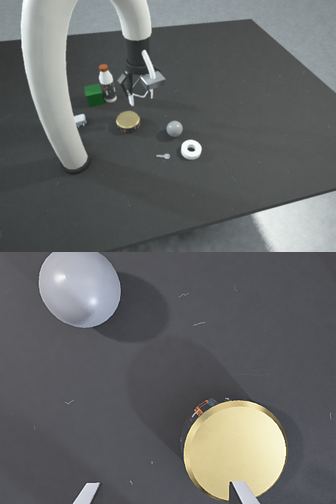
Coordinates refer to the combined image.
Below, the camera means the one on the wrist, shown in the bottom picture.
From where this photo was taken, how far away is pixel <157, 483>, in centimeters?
About 23 centimeters from the camera.
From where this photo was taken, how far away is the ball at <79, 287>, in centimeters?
About 15 centimeters from the camera.
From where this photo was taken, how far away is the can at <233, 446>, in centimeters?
About 19 centimeters from the camera.
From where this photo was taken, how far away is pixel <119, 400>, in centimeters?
About 22 centimeters from the camera.
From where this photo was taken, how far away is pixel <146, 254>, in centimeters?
About 21 centimeters from the camera.
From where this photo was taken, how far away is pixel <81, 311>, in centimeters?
About 16 centimeters from the camera.
